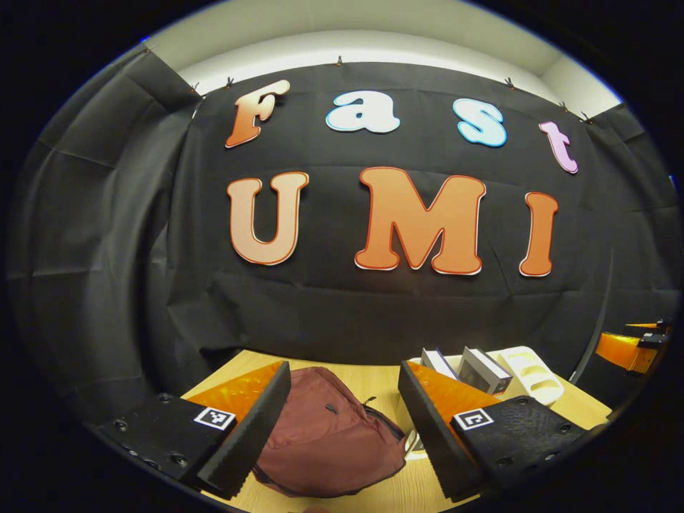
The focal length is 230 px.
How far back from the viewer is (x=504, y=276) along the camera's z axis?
60.0 centimetres

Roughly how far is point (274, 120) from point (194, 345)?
97.7 cm

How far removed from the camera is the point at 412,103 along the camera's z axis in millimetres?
593

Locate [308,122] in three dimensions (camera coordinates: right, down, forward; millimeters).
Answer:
(-114, -526, 653)

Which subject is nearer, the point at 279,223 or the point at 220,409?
the point at 220,409

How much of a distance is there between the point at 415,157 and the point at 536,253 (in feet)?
1.801

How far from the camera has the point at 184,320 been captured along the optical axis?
25.71 inches

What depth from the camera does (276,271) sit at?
691 mm

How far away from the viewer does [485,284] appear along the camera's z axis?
0.613 metres

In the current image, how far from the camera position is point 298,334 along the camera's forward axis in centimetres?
71.8

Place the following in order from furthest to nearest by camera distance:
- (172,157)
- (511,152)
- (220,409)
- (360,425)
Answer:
(172,157) > (511,152) > (360,425) > (220,409)

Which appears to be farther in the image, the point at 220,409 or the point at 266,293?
the point at 266,293

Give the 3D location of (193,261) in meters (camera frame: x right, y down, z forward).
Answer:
(-0.553, 0.019, 0.721)

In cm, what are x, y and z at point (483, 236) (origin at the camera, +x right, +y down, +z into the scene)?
(42.7, -7.0, 59.2)

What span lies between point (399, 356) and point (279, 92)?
120.7 centimetres

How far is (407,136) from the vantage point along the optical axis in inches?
23.64

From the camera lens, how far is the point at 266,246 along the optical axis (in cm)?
68.1

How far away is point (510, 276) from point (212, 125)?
1.350m

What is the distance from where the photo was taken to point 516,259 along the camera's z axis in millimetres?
587

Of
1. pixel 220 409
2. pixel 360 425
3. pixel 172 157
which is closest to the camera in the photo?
pixel 220 409

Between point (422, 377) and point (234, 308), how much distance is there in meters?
0.772

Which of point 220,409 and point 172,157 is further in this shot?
point 172,157

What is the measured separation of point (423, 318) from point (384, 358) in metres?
0.214
